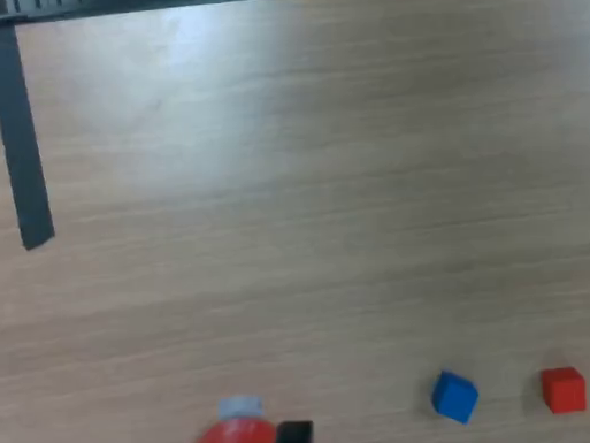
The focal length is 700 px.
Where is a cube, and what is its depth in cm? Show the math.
Pixel: (456, 395)
Endpoints: (434, 388), (474, 405)
Span in the image = sqrt((474 - 434)^2 + (405 - 388)^2) = 43 px
Real span ≈ 3.1 cm
Depth = focal length * real span / span in the image = 700 * 3.1 / 43 = 50.5 cm
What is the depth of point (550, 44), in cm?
52.8
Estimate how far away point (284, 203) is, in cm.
52.4
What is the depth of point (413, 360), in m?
0.547
